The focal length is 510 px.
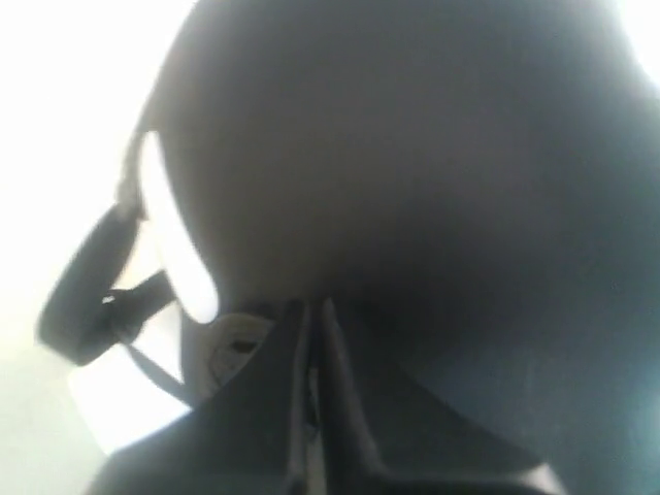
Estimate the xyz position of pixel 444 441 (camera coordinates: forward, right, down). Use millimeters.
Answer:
(62, 14, 27)

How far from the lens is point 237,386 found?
0.078m

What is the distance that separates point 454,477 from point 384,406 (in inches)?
0.85

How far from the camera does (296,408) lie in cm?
7.2

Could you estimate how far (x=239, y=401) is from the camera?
7.3cm

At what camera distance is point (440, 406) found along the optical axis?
0.244ft

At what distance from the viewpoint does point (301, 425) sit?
0.069 metres

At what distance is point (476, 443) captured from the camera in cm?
6.2

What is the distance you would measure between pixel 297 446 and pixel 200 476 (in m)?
0.014

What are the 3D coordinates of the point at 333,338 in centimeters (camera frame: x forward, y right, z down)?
(9.9, 0.1, 2.2)

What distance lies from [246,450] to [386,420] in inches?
0.79

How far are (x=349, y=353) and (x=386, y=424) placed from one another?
0.024m

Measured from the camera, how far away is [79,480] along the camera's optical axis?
0.350 metres

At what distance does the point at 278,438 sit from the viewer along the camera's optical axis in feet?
0.202

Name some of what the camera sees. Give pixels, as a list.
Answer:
- hanging chin strap (84,290)
- dark shell (413,155)
